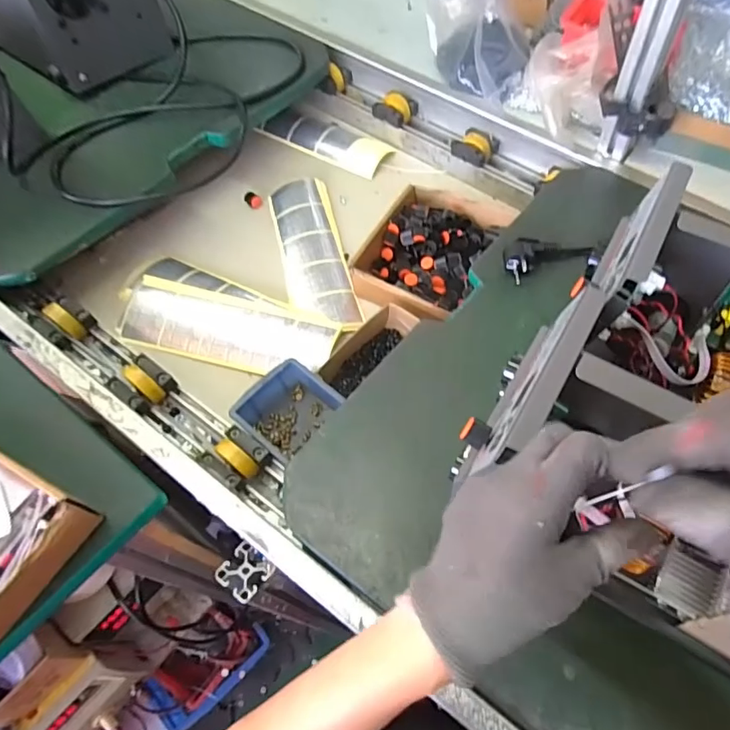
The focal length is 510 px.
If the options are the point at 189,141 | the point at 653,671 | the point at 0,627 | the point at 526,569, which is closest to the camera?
the point at 526,569

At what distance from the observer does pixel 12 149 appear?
0.706m

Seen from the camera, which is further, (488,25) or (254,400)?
(488,25)

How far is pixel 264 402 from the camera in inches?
23.44

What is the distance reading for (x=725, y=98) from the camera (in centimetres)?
61.0

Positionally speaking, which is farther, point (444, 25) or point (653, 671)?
point (444, 25)

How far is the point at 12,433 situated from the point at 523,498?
0.559 meters

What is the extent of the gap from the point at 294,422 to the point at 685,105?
0.638 m

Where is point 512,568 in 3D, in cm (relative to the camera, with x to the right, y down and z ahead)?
(6.8, 9.3, 21.8)

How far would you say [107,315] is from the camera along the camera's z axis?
0.754 metres

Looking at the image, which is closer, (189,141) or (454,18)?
(454,18)

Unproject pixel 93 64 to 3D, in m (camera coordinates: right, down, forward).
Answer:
(-0.376, -0.424, 0.821)

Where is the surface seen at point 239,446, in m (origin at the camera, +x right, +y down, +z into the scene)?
(-0.121, 0.086, 0.534)

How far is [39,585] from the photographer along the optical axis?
0.449 m

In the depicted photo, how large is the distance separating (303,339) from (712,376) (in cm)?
44.3

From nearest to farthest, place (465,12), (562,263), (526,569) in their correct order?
(526,569) < (562,263) < (465,12)

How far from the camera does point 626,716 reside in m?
0.346

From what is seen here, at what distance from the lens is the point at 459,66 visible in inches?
29.58

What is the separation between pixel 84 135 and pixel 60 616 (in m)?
0.624

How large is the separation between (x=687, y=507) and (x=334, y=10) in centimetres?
102.3

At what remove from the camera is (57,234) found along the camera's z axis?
2.251ft

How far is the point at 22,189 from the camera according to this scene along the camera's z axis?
29.37 inches

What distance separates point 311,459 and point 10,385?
36.1cm
